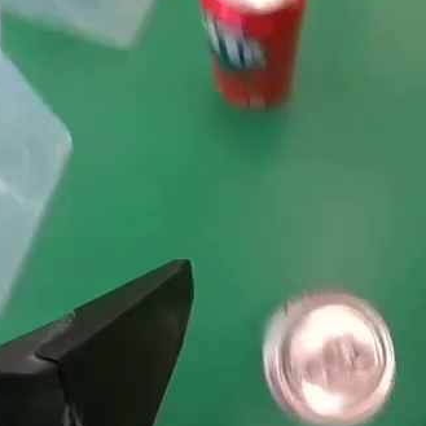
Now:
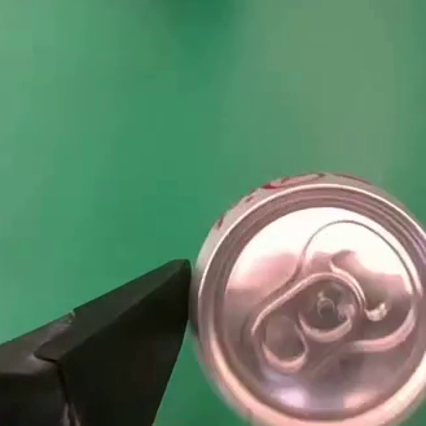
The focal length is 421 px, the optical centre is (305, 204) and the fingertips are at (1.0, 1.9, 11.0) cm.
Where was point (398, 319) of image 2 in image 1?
[368, 365]
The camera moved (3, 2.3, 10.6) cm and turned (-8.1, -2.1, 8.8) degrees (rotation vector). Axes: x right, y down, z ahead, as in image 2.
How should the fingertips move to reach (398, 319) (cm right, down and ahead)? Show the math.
Same point in image 1: (368, 365)
Lens distortion: too large to triangulate
Estimated depth ≈ 9.7 cm
Right of the camera = (x - centre x) · depth / focal length = (398 - 305) · 9.7 / 421 = 2.1 cm
Down from the camera = (y - centre y) · depth / focal length = (319 - 204) · 9.7 / 421 = 2.6 cm
Offset = (right, down, depth) - fingertips = (2.1, 2.6, 9.7) - (1.0, 1.9, 11.0) = (1.1, 0.7, -1.3) cm
Between the fingers? yes
